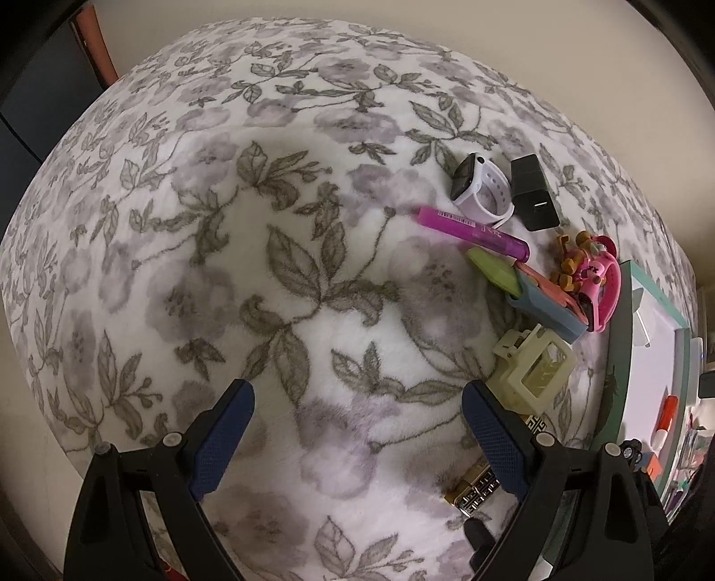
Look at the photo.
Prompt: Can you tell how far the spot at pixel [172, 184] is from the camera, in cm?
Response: 17.5

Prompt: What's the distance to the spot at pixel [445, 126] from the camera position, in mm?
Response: 209

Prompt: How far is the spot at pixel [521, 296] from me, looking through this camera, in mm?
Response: 148

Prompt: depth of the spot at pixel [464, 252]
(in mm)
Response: 177

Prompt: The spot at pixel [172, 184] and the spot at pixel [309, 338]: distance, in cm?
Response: 17.7

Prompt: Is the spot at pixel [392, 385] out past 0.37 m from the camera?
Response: No.

